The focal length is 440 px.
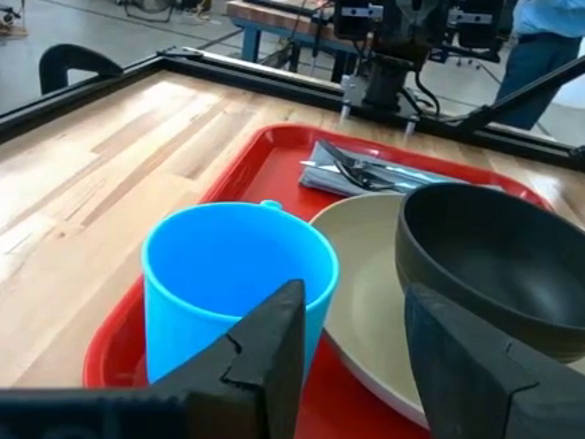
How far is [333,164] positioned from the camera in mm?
505

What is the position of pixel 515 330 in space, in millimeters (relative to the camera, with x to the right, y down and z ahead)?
(115, 57, 214)

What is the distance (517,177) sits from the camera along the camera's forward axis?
61.4 centimetres

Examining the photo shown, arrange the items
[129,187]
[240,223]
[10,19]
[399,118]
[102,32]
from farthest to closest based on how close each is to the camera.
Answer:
[102,32] → [10,19] → [399,118] → [129,187] → [240,223]

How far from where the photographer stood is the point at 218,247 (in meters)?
0.232

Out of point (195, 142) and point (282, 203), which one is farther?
point (195, 142)

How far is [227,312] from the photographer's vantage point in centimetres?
25.1

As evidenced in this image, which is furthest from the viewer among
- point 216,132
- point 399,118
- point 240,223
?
point 399,118

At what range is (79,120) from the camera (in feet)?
1.701

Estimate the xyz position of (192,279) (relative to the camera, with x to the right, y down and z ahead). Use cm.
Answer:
(-5.1, 3.1, 22.6)

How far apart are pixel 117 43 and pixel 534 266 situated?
4415mm

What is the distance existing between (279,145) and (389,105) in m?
0.251

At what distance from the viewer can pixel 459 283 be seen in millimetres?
225

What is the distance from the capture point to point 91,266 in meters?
0.315

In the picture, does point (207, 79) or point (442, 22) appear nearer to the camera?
point (442, 22)

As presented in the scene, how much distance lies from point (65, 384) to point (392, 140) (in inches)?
21.32

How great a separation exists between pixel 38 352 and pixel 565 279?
0.340m

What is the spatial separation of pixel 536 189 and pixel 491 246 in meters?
0.325

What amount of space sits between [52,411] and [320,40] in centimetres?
178.8

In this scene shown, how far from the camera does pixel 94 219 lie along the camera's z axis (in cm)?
36.3

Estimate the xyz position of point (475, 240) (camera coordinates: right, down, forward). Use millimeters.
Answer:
(146, 17, 337)

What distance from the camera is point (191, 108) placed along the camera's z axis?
616 millimetres
